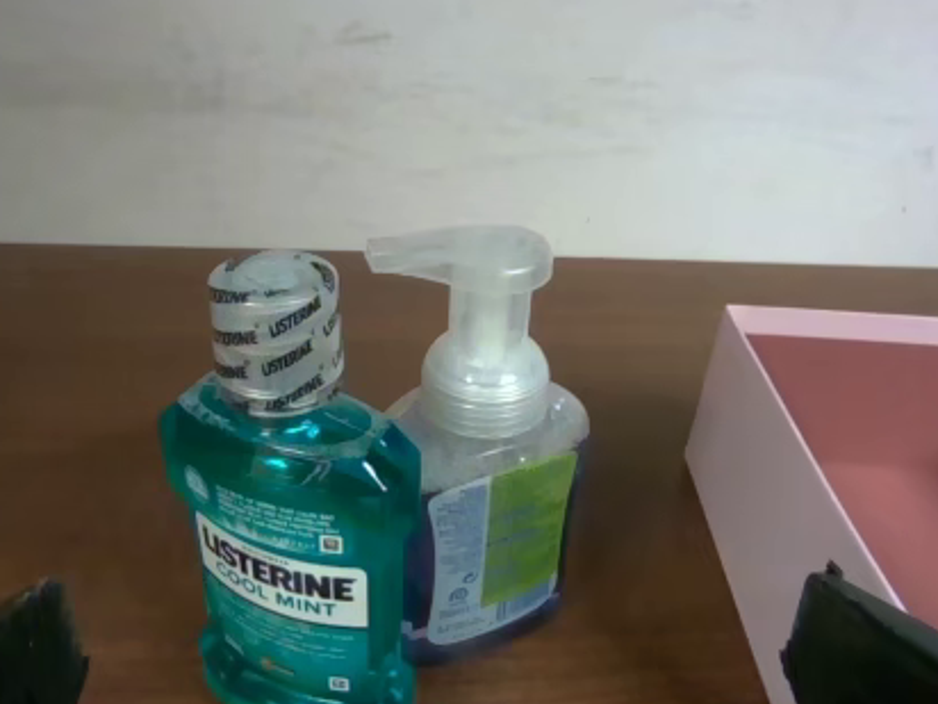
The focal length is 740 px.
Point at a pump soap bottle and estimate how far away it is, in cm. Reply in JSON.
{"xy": [497, 427], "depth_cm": 23.1}
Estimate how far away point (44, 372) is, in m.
0.452
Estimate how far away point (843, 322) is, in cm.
34.8
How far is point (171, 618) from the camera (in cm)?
30.1
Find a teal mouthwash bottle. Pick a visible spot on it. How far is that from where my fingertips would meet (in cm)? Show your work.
Where the fingertips would meet: at (434, 618), depth ≈ 9.5 cm
Teal mouthwash bottle: at (290, 461), depth ≈ 18.6 cm
Ahead = object depth - fingertip depth = 18.6 - 9.5 = 9.1 cm
Right of the fingertips ≈ -3.7 cm
Down from the fingertips ≈ -0.7 cm
Straight-line distance = √(ahead² + right² + down²) = √(9.1² + (-3.7)² + (-0.7)²) = 9.8 cm
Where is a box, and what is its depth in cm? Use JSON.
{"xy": [927, 449], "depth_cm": 38.4}
